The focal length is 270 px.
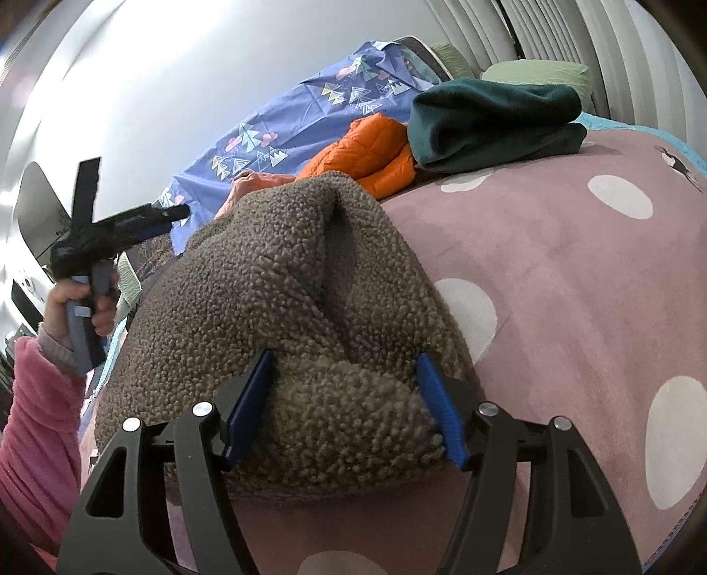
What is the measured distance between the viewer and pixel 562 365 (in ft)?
0.334

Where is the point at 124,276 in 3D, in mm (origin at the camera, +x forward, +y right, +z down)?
(1300, -1420, -90)

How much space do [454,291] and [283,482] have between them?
152mm

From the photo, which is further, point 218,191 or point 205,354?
point 218,191

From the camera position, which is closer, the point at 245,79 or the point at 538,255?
the point at 538,255

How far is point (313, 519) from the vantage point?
4.55 inches

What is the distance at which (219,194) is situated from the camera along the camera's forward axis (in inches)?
42.52

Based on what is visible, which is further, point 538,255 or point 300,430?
point 538,255

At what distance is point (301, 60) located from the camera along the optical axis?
0.956 meters

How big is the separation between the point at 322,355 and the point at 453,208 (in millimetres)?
199

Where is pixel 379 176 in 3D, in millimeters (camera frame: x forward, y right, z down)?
(346, 41, -154)

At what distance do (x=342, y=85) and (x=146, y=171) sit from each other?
3.997 ft

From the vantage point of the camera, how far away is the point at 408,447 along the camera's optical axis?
78 mm

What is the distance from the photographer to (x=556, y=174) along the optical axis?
0.192 meters

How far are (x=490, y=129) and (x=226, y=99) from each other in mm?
1351

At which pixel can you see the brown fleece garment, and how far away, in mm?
(287,288), 122 mm

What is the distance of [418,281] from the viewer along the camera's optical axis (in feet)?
0.458

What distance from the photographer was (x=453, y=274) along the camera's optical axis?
18.6cm
